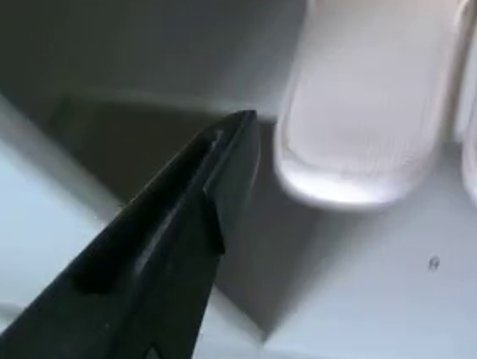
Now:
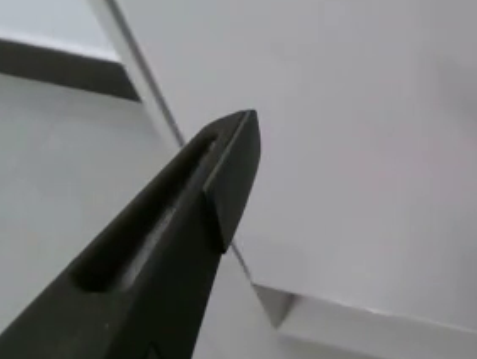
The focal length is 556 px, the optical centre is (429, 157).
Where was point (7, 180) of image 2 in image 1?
out of view
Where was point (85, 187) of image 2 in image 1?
out of view
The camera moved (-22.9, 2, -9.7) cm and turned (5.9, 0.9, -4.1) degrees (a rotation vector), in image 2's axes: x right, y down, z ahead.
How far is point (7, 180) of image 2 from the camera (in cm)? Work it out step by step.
Match in image 1: out of view, so can't triangulate
Estimated depth ≈ 71.7 cm
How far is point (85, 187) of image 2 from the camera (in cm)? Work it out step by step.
Match in image 1: out of view, so can't triangulate
Estimated depth ≈ 69.8 cm
